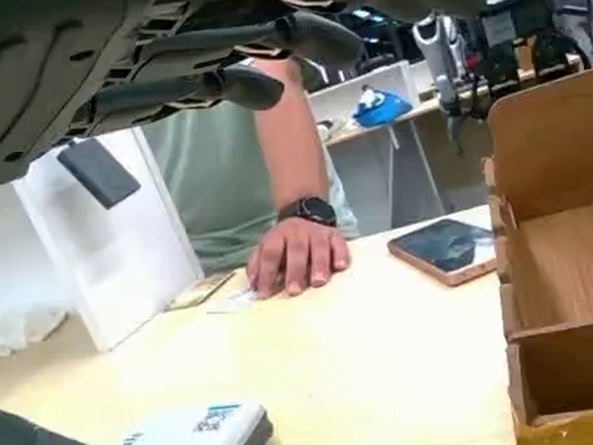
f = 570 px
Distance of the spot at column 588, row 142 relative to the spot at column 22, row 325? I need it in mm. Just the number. 746
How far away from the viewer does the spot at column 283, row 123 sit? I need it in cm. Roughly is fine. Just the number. 70
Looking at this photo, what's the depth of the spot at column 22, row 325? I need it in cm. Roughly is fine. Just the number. 78
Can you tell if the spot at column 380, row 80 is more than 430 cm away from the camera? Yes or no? No.
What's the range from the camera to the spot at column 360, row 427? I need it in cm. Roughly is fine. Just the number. 29
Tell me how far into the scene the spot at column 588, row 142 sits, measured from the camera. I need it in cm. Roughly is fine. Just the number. 24
